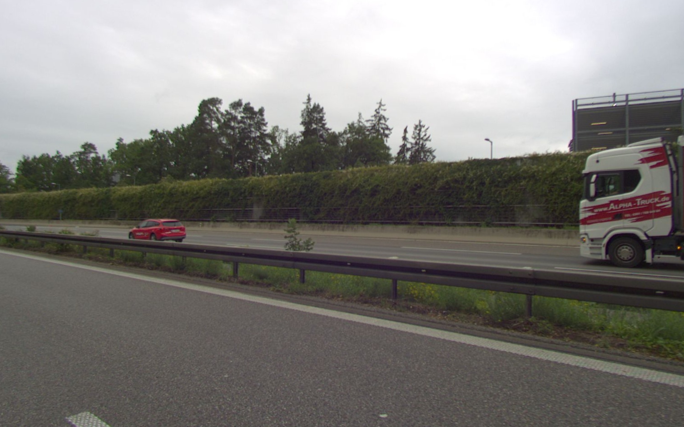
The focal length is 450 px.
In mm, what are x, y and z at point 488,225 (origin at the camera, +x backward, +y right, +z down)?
(-27331, 8782, 692)

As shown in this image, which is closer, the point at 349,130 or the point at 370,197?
the point at 370,197

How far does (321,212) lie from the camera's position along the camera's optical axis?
118 feet

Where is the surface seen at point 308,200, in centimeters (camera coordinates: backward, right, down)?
(-3688, -270, -103)

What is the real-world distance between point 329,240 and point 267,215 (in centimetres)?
1018

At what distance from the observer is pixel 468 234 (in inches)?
1031

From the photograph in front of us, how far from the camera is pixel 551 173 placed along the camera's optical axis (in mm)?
25067

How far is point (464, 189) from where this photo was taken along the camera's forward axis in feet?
92.3

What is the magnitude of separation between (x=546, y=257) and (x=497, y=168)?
30.9ft

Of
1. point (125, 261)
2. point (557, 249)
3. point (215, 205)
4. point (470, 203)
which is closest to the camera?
point (125, 261)

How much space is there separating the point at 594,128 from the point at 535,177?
117 feet

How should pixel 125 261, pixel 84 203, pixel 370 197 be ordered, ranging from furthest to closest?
1. pixel 84 203
2. pixel 370 197
3. pixel 125 261

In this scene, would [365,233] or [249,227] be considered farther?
[249,227]

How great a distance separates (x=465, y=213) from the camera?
28523 mm

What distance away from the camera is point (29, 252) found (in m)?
17.4

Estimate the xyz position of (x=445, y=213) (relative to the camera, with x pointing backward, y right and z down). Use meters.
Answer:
(-29.39, 6.70, 0.01)

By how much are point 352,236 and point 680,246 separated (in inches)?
792

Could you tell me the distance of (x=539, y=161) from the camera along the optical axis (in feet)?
85.1

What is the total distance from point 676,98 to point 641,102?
9.18 feet

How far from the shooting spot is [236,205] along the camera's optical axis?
43.4m

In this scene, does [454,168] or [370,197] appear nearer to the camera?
[454,168]

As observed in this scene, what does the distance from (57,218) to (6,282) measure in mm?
67549

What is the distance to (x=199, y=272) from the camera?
35.2 ft
